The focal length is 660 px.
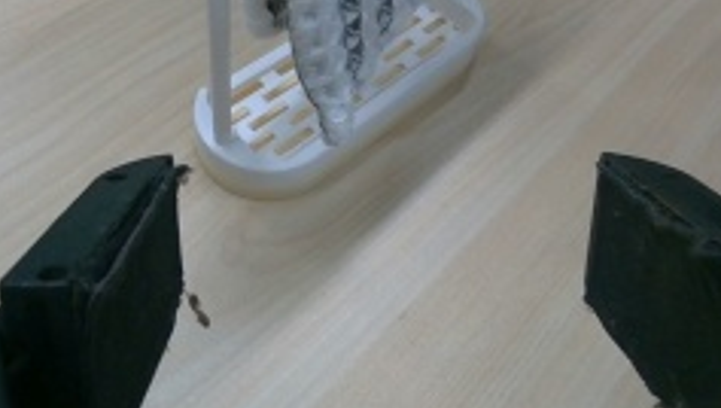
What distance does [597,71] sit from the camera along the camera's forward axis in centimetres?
36.3

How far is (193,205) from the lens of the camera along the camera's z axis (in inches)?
11.42

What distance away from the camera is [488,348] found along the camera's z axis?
274 mm

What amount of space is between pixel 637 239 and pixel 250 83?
251 millimetres

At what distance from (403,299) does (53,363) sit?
22.0cm

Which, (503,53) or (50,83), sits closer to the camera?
(50,83)

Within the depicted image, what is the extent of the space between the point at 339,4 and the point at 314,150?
0.09m

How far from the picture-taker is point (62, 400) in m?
0.07

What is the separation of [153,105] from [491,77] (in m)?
0.18

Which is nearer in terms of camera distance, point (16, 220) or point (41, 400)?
point (41, 400)

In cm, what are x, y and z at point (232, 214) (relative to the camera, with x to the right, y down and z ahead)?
(-5.7, 0.4, 29.1)

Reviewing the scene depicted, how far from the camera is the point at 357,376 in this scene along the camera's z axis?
0.859 feet

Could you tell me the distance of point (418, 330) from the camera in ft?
0.90

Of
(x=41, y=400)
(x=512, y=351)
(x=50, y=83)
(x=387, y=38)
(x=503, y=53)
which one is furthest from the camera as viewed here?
(x=503, y=53)

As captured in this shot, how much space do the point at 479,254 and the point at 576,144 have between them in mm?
86

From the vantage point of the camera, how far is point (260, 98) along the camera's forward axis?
0.31 metres

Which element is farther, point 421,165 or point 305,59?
point 421,165

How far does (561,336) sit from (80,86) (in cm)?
24.9

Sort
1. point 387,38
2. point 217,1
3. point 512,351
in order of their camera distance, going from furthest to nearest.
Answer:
point 512,351, point 387,38, point 217,1

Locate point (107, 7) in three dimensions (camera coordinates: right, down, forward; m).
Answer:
(-0.137, -0.106, 0.344)

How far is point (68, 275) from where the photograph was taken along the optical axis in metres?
0.07

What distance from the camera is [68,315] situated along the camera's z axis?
0.07 m

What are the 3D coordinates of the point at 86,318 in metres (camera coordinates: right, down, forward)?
(-0.028, 0.012, 0.067)
